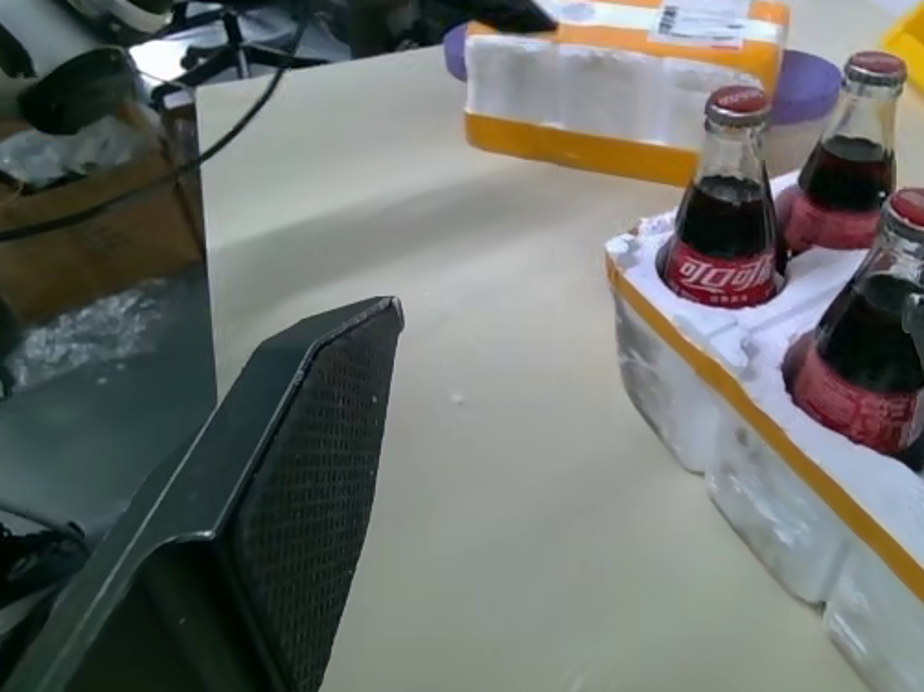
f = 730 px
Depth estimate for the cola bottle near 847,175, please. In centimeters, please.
Looks like 35.7 cm.
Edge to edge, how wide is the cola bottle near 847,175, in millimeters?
Looks like 39 mm.
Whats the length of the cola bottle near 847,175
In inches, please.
I make the cola bottle near 847,175 about 3.7 in.
